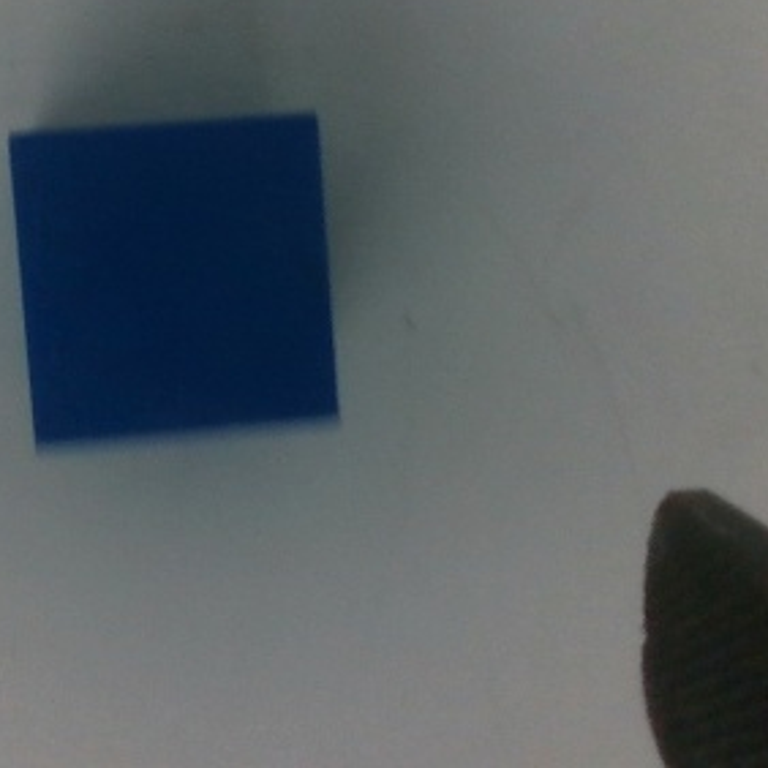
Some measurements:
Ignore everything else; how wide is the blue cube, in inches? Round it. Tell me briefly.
Edge to edge, the blue cube spans 2 in.
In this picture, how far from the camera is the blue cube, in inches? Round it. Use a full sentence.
By my estimate, the blue cube is 8 in from the camera.
